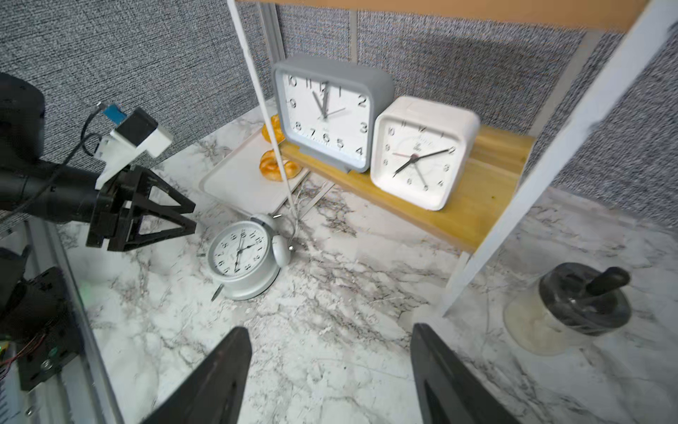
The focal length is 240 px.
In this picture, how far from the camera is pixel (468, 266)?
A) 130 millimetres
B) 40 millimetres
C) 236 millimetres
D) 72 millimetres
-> C) 236 millimetres
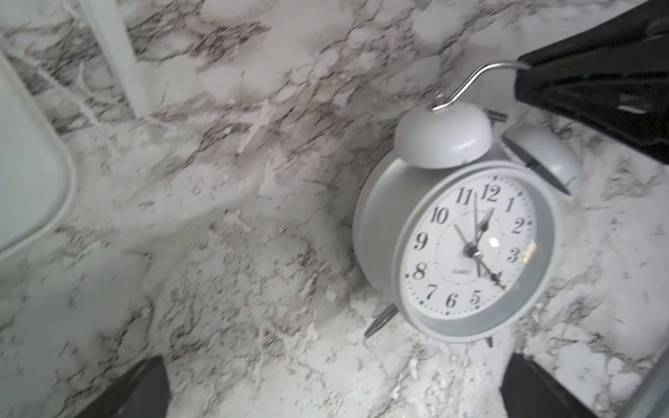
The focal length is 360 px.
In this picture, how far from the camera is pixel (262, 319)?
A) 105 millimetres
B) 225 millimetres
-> B) 225 millimetres
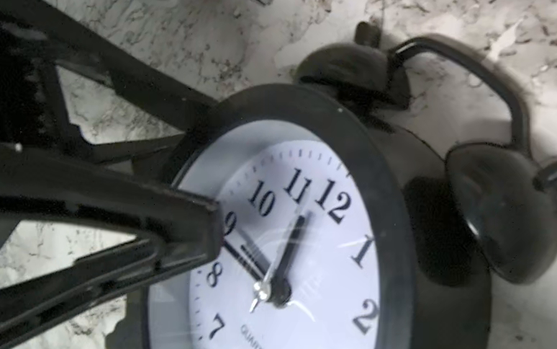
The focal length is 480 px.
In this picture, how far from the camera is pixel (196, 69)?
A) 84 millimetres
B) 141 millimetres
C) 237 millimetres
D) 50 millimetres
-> C) 237 millimetres
